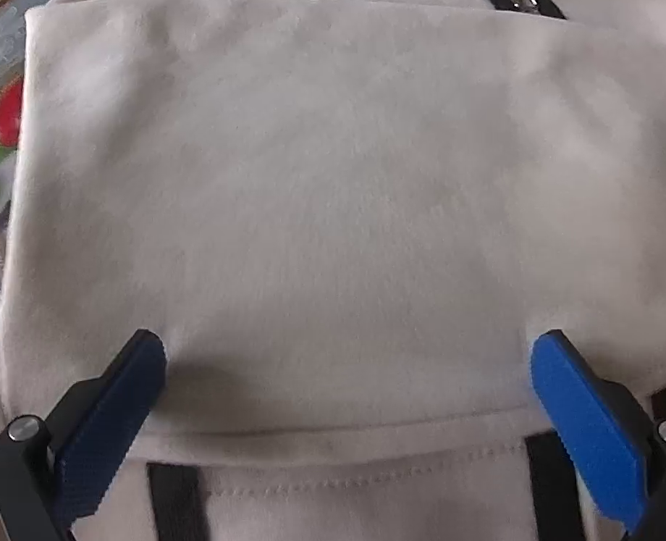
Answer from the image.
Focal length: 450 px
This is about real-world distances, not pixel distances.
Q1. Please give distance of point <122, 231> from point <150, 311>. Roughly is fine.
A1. approx. 3 cm

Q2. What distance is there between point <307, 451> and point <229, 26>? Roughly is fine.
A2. approx. 16 cm

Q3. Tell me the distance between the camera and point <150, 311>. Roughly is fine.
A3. approx. 12 cm

